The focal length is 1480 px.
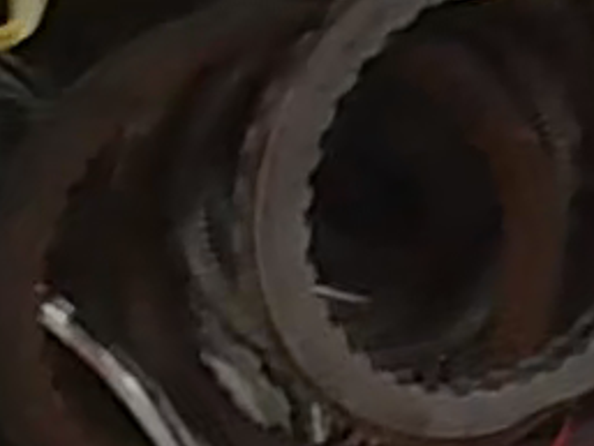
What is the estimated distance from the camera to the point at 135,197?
48.6 cm

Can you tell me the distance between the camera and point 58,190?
0.464 meters

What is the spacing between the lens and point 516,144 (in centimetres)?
50.3

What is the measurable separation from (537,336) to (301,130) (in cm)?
13.2

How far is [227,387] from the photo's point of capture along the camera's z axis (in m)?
0.519

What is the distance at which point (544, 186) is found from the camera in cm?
50.6

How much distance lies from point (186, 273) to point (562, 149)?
137 millimetres

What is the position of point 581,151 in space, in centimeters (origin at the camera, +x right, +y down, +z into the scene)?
(10.0, -2.5, 51.3)

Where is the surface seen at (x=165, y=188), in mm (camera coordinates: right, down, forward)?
(-43, -11, 487)

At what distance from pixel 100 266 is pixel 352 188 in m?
0.106

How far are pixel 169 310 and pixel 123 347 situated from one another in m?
0.020

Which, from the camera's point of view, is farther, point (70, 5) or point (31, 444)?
point (70, 5)

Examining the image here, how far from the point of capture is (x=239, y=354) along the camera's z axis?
0.516 metres

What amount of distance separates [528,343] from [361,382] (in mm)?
77

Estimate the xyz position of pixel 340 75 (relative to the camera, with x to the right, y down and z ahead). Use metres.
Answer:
(0.013, -0.044, 0.439)

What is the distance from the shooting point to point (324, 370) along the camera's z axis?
1.531ft

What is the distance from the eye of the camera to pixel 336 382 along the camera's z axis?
469 millimetres

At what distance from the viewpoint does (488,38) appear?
0.494 m

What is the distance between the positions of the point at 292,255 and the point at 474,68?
97mm

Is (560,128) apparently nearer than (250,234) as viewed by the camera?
No
